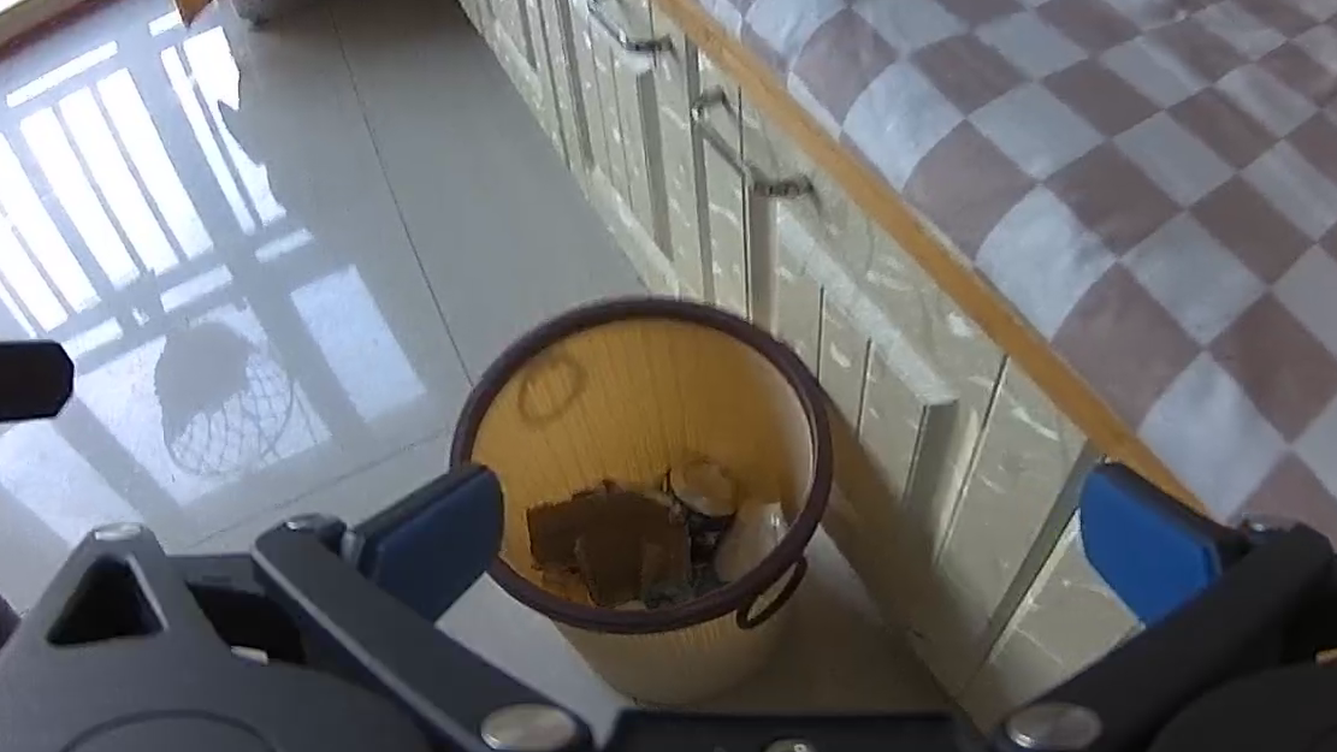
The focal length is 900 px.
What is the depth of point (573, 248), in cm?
102.5
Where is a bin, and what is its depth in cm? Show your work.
Pixel: (622, 390)
Opposite edges: (510, 347), (791, 599)
Span in pixels = √((791 - 510)² + (599 - 347)²) = 377 px
Actual span ≈ 25.5 cm
Distance from the camera = focal length · actual span / span in pixels = 900 · 25.5 / 377 = 60.9 cm
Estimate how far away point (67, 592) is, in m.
0.06
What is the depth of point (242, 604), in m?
0.07
